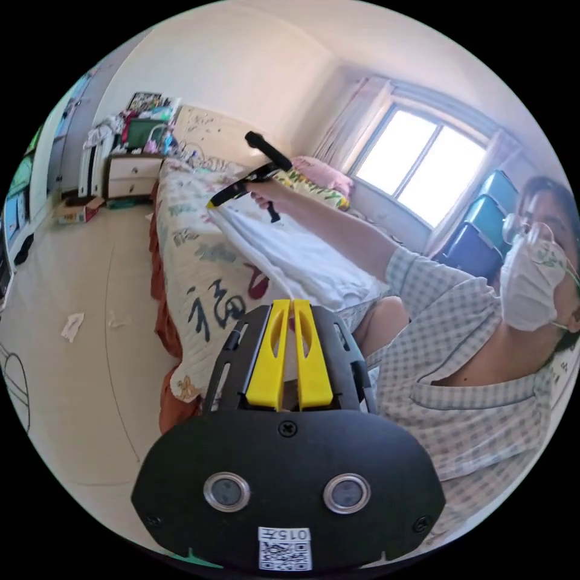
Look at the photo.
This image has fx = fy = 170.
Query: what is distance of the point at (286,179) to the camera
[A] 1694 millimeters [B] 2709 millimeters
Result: A
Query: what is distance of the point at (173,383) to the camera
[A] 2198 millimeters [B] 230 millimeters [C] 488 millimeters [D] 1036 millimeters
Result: B
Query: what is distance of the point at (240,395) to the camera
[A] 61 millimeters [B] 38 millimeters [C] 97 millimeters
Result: A
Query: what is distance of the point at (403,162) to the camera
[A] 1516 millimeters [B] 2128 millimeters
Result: A
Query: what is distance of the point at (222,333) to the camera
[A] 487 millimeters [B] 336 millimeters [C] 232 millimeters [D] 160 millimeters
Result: C
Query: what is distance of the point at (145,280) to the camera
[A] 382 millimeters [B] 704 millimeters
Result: B
